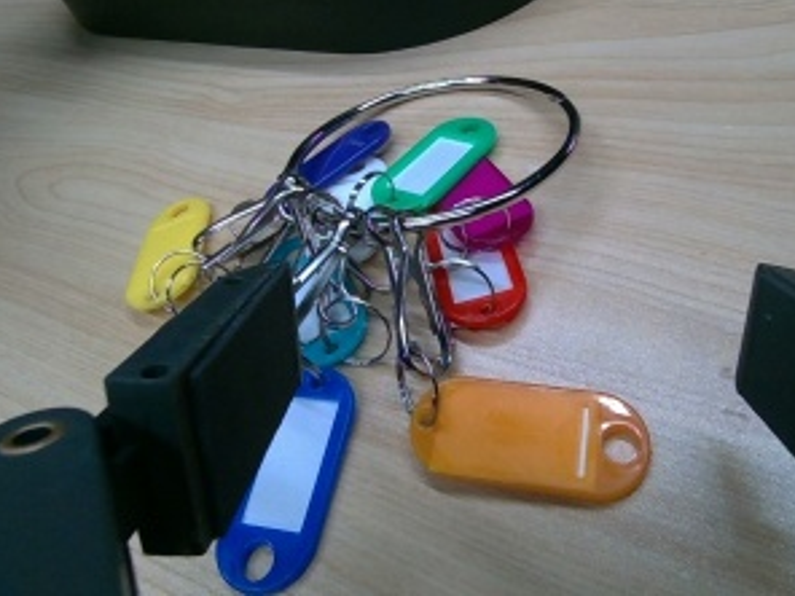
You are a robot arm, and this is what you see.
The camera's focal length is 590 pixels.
(1) Pretend the robot grabs the orange tag located at (546, 441) and brings it to the blue tag located at (283, 516). Does the gripper carry it left or right in the frame?
Solution: Left.
(2) Is the 0.049 meters opening of the gripper wide enough for the orange tag located at (546, 441)?
Solution: Yes.
